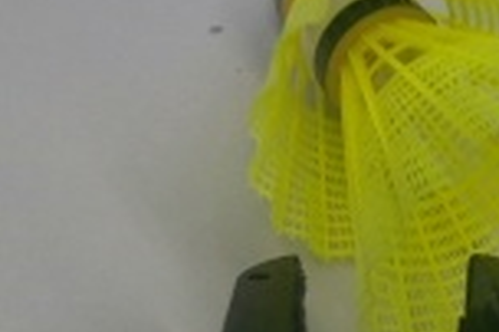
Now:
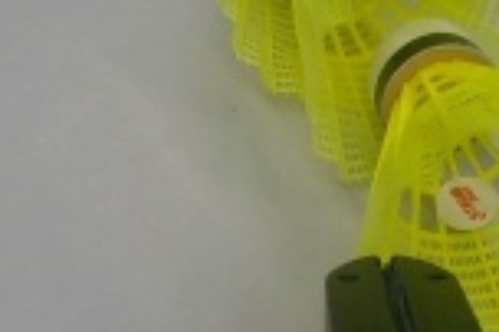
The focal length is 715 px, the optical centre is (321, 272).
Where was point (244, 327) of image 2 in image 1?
out of view
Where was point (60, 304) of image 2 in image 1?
out of view
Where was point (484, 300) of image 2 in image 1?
out of view
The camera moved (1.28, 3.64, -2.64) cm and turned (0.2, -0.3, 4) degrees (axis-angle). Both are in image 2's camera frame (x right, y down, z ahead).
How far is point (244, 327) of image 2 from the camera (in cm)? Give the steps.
In image 1: out of view, so can't triangulate
Depth by eye ≈ 13.9 cm
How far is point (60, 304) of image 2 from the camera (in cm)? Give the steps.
In image 1: out of view, so can't triangulate
Depth by eye ≈ 13.6 cm
